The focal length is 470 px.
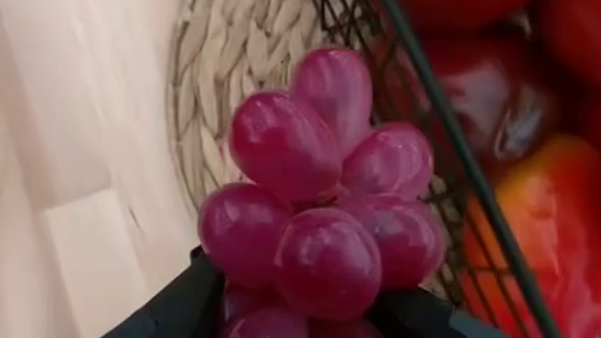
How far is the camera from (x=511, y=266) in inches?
5.85

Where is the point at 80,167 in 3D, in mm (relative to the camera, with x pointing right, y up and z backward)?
(-124, 1, -253)

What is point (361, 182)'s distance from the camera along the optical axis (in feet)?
0.30

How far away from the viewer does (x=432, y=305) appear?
7.9 centimetres

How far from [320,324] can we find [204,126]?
0.640 feet

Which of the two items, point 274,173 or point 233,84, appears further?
point 233,84

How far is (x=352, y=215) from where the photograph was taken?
0.09m

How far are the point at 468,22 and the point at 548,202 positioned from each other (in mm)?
86

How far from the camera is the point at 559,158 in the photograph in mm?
228

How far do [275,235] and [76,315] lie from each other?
20.3 cm

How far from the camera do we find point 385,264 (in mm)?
84

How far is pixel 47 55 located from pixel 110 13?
0.149ft

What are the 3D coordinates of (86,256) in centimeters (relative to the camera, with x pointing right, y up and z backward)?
(-11.7, -4.7, -24.4)

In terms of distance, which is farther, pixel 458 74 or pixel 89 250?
pixel 89 250

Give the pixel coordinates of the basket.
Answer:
(391,39)

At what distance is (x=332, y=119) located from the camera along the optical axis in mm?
93

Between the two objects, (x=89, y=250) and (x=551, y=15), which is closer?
(x=551, y=15)

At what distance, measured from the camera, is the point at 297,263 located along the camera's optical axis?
0.08 m
